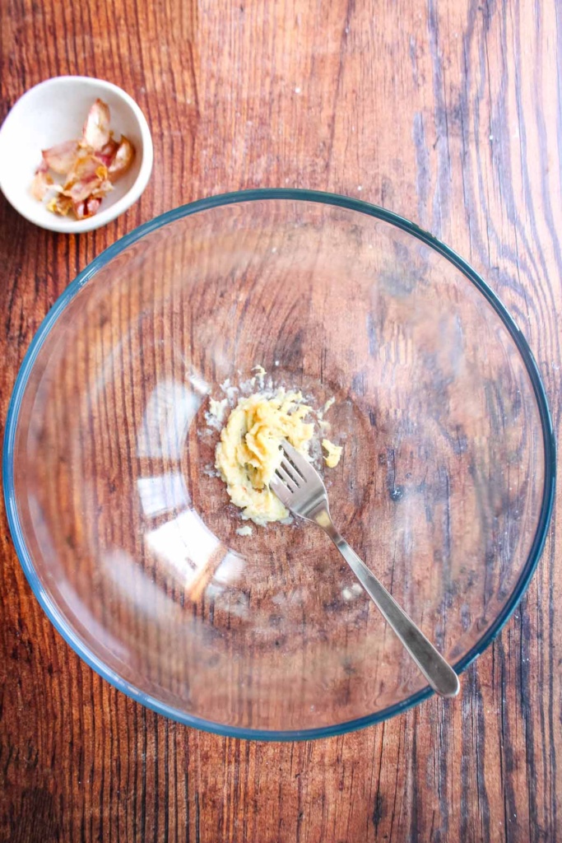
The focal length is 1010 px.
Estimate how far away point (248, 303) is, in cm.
58.3
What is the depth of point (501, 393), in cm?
56.0
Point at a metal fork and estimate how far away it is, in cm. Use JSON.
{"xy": [315, 509], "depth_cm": 58.2}
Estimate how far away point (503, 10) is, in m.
0.589
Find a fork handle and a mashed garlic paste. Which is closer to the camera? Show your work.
Fork handle: at (397, 619), depth ≈ 53.2 cm
Mashed garlic paste: at (262, 450), depth ≈ 58.6 cm
Compare the depths: 53.2 < 58.6
Answer: fork handle
